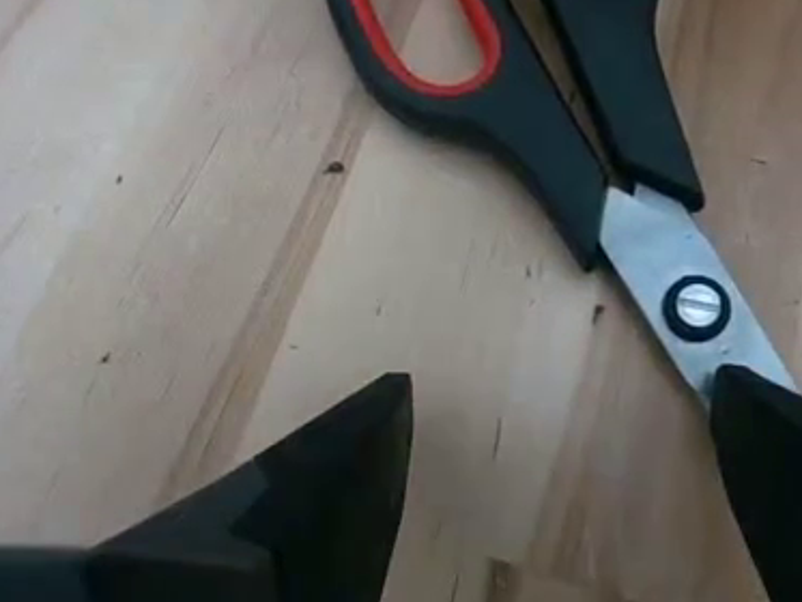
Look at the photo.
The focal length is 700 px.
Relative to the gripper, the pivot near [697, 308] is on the right.
